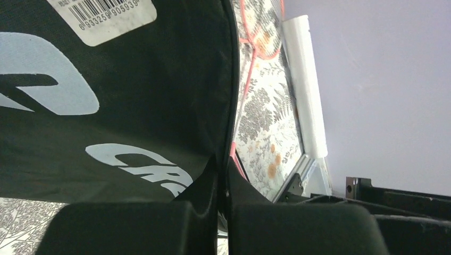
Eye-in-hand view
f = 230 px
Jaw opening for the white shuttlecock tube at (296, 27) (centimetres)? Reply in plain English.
Somewhere near 7 cm.

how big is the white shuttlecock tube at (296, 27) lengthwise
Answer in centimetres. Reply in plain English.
I'd put the white shuttlecock tube at (296, 27) at 40 cm.

